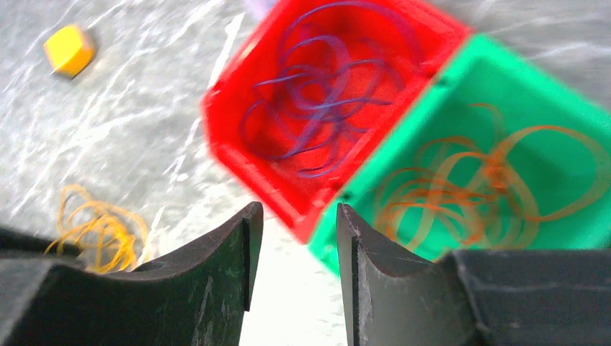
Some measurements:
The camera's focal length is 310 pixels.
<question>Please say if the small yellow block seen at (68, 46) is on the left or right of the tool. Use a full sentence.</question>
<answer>The small yellow block seen at (68, 46) lies to the gripper's left.</answer>
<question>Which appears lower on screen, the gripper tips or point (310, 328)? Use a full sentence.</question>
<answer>Point (310, 328) is lower in the image.</answer>
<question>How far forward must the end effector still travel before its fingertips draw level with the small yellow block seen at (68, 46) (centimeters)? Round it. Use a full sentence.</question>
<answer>The small yellow block seen at (68, 46) lies ahead of the gripper tips, along the gripper axis, by 25 centimeters.</answer>
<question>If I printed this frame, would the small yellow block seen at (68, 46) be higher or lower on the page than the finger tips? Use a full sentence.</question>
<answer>The small yellow block seen at (68, 46) is higher in the frame.</answer>
